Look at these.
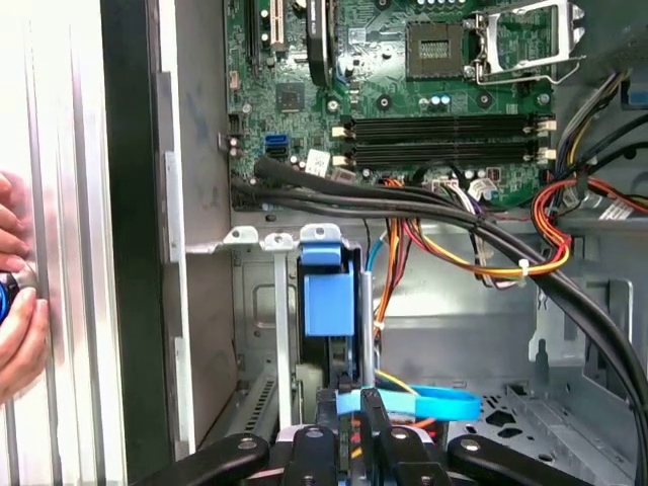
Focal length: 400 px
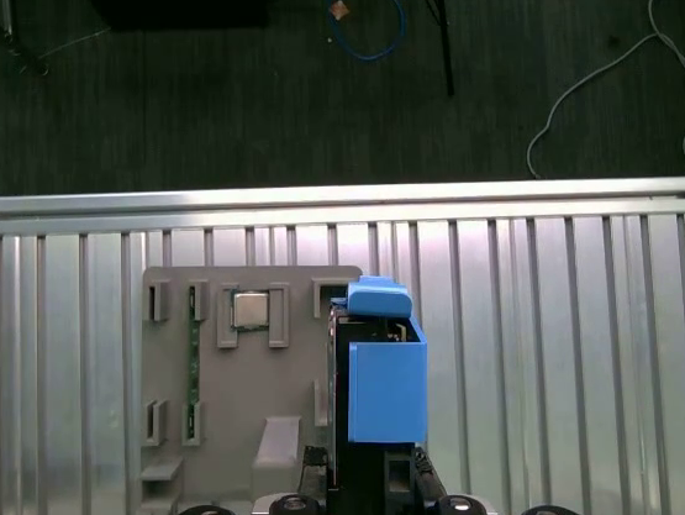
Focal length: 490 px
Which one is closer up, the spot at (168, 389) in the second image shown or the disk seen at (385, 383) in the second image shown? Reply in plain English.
Going with the disk seen at (385, 383) in the second image shown.
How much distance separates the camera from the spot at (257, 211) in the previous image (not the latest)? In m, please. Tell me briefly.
Approximately 0.317 metres.
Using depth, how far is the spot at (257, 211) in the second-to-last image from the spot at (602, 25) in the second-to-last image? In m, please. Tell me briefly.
It's about 0.264 metres.
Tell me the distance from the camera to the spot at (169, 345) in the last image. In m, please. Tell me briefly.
Maybe 0.448 metres.
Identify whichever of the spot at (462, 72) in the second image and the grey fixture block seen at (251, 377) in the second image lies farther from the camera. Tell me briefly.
The spot at (462, 72) in the second image, by depth.
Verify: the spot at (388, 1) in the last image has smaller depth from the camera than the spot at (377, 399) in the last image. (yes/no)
no
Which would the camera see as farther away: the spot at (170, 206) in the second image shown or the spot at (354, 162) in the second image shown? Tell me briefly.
It's the spot at (354, 162) in the second image shown.
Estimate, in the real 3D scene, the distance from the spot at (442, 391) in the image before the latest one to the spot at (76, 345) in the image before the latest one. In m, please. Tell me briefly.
Roughly 0.309 metres.
